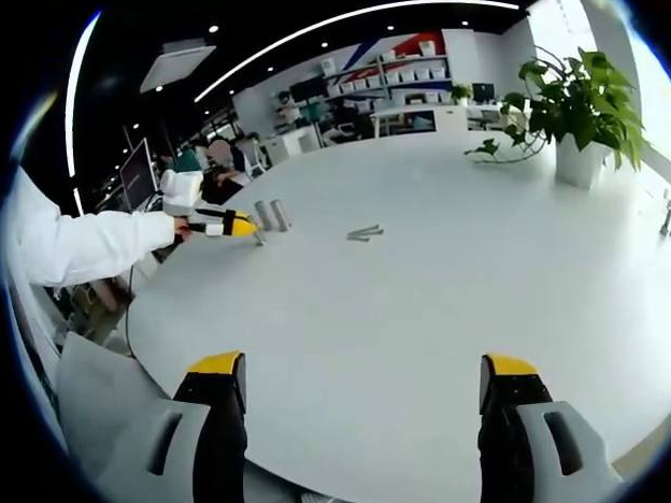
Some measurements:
Can you tell how far the point at (x=428, y=157) is from the camera?
Answer: Seen from the camera, the point at (x=428, y=157) lies at a depth of 601 mm.
Compared with the point at (x=526, y=206), is the point at (x=516, y=307) farther from the camera? True or false?
Answer: False
Give me the direct distance from the point at (x=530, y=220) to the point at (x=428, y=157).
Answer: A string stretched from the point at (x=530, y=220) to the point at (x=428, y=157) would measure 407 mm.
